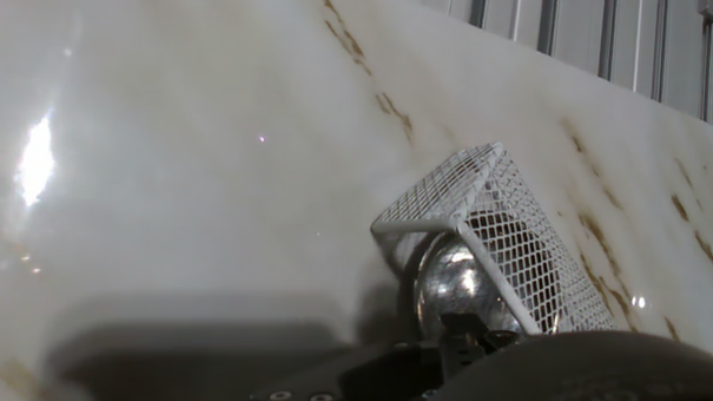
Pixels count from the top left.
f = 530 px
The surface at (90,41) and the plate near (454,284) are 165 millimeters apart.
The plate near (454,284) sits 229 millimeters from the camera.
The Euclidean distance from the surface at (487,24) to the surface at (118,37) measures 167 millimeters.
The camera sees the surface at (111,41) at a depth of 183 millimeters.
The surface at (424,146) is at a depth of 237 millimeters.
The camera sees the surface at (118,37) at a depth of 184 millimeters.
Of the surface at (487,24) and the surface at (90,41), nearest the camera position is the surface at (90,41).
